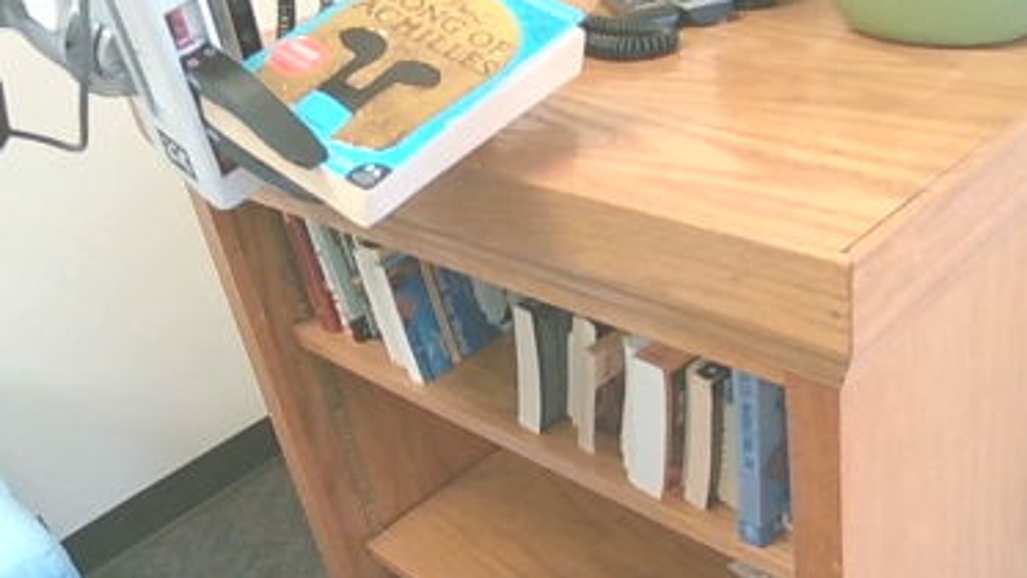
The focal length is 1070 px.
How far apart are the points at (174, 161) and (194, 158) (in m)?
0.042
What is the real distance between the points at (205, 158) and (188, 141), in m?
0.014
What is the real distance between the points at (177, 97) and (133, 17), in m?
0.053
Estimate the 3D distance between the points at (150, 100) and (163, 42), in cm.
9.1
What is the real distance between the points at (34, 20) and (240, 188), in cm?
15.1
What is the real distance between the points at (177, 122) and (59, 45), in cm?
7.8
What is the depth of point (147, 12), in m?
0.574
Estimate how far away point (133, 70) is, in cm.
65.4
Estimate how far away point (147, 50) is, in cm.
60.7
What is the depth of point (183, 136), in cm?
66.6
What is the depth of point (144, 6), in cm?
57.1
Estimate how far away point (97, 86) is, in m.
0.667
